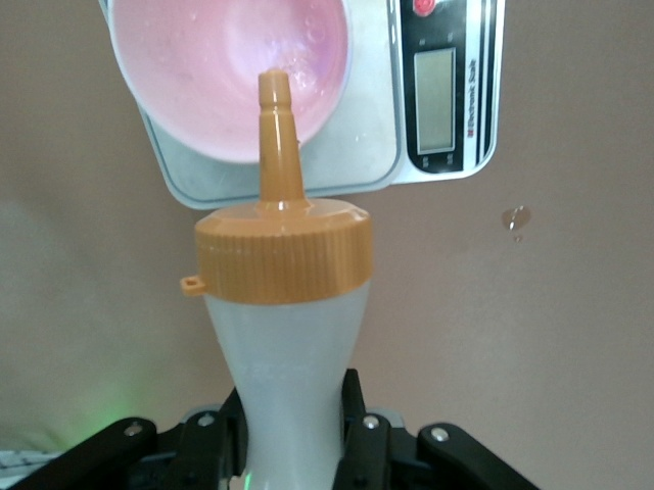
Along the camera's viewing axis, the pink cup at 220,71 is 0.178 metres out.
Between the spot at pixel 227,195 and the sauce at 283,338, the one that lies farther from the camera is the spot at pixel 227,195.
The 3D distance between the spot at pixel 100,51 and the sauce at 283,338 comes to 0.238 metres.
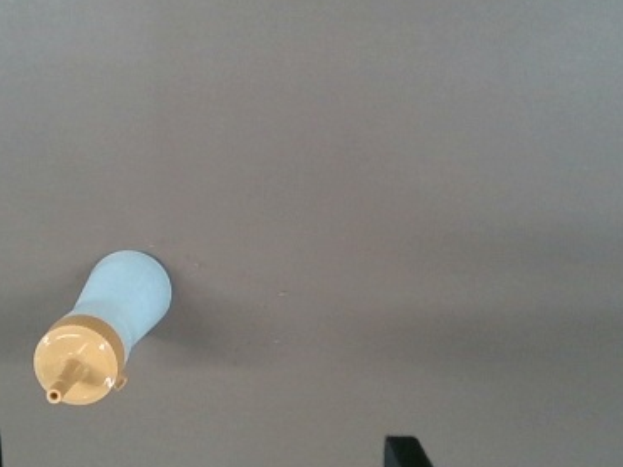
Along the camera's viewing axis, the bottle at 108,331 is 0.395 metres out.
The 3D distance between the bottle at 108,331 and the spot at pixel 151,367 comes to 0.172 metres.
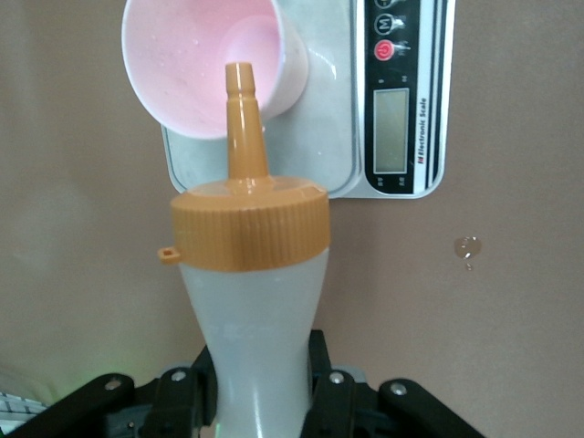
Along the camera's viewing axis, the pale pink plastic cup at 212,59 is 0.208 metres out.
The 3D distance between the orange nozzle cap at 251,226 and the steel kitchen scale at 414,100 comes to 0.171 metres.
